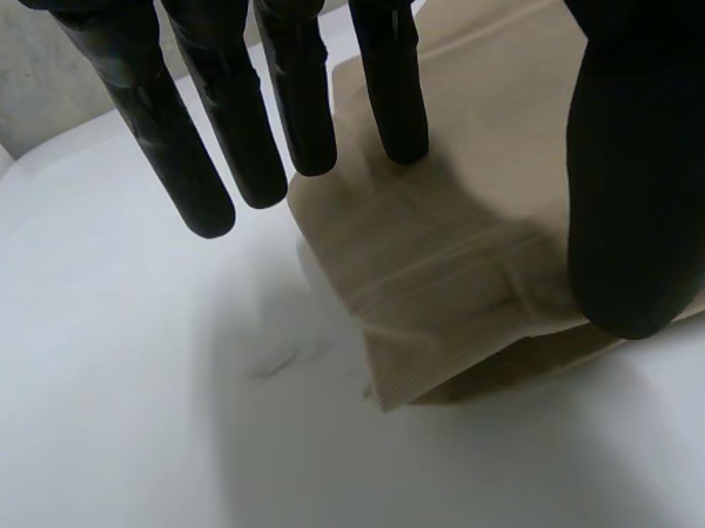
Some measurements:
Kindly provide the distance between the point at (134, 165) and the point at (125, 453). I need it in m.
roughly 0.298 m
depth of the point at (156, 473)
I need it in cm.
roughly 17.3 cm
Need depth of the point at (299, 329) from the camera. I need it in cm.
roughly 20.0 cm
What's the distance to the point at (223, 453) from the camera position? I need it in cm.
roughly 17.0 cm
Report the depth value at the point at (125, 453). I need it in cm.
roughly 18.5 cm
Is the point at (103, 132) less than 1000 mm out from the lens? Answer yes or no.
yes
